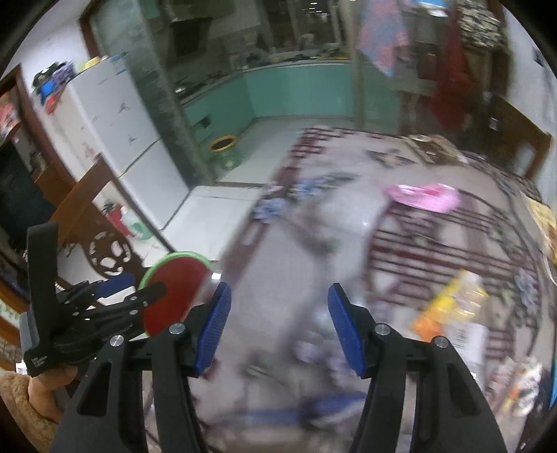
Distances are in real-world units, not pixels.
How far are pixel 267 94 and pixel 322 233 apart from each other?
2.60 metres

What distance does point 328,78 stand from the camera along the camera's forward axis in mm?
1854

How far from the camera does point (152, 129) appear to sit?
1303 mm

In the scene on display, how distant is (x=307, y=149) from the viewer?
537 mm

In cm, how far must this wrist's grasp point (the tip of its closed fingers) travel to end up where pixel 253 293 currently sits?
20.1

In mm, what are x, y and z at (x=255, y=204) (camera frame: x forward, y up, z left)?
(441, 62, 50)

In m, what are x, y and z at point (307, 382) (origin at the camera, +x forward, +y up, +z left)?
(0.224, -0.187, -0.036)

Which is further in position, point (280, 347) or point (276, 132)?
point (276, 132)

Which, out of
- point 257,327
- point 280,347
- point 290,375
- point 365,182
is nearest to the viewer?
point 290,375

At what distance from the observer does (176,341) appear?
0.07m

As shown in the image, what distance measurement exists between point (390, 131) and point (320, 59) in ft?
5.17

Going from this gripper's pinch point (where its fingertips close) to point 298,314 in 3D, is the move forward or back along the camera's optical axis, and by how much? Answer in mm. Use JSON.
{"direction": "forward", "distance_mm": 155}

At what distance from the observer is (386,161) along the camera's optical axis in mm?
456

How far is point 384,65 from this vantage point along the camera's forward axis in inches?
23.47

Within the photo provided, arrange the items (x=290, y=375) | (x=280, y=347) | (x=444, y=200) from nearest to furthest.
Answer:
(x=290, y=375), (x=280, y=347), (x=444, y=200)

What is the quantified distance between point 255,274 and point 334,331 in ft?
0.50

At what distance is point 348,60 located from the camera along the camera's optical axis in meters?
1.62

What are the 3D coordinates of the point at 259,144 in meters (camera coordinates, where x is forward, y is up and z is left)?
(2.155, 0.974, 0.208)

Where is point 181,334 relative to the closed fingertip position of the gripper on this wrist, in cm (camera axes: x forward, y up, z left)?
(-5.7, -0.3, 4.0)

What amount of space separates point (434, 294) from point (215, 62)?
10.944 feet

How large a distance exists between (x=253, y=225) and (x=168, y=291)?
0.33m

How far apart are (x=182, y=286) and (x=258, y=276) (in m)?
0.33

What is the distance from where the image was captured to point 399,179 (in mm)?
410

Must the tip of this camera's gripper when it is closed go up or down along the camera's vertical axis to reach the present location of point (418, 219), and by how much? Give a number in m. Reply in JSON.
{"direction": "up", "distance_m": 0.065}

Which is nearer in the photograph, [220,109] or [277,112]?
[220,109]

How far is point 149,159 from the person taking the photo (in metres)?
1.36

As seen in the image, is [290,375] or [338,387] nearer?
[338,387]
